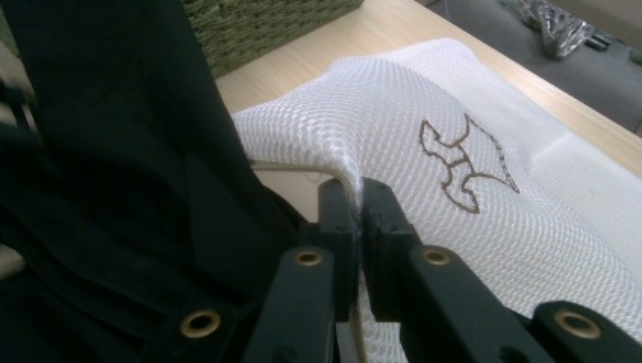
how far away is the point at (364, 32) from the camera in this shot
(Unit: mm)

Approximately 404 millimeters

how far away is the point at (606, 180) from the camera in this shot
(Unit: mm)

Approximately 297 millimeters

how far away is the point at (574, 192) from the camera in this shot
(Unit: mm)

Approximately 286 millimeters

how far away is the point at (638, 108) from the camera in this shot
(Unit: mm)

Approximately 1297 millimeters

how far away is the point at (621, 245) from the camera in this shot
(Unit: mm)

Approximately 269 millimeters

how far away is the point at (65, 291) from the camera in this shot
(Unit: mm)

Approximately 196 millimeters

What depth would a depth sensor at the camera report for the point at (338, 266) in mm?

Approximately 79 millimeters

How far is the point at (65, 291) away from the point at (621, 245) in mm?

Approximately 408 millimeters

